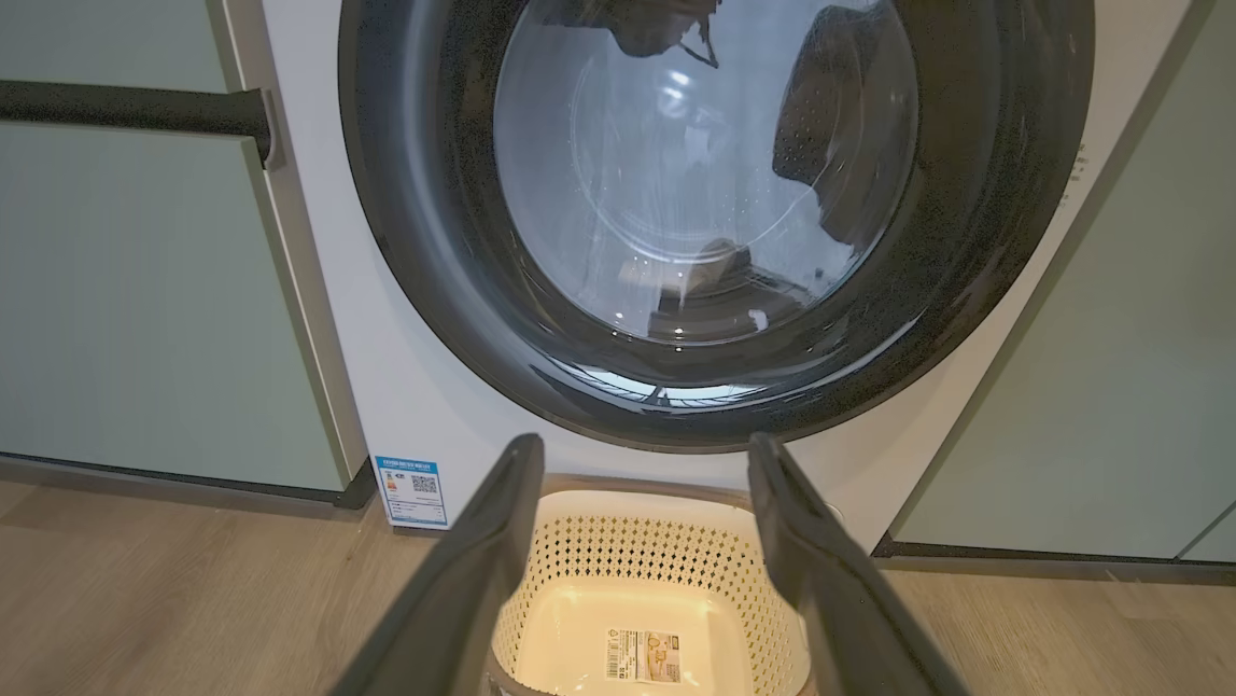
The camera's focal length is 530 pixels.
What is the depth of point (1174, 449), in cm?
52.2
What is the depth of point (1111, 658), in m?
0.607
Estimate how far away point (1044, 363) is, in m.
0.456
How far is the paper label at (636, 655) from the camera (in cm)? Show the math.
Physical size ≈ 7.6 cm
Edge pixels: (606, 653), (680, 658)
Size in pixels = √((680 - 606)² + (658 - 653)²) = 74 px
Depth = focal length × physical size / size in pixels = 530 × 7.6 / 74 = 54.4 cm
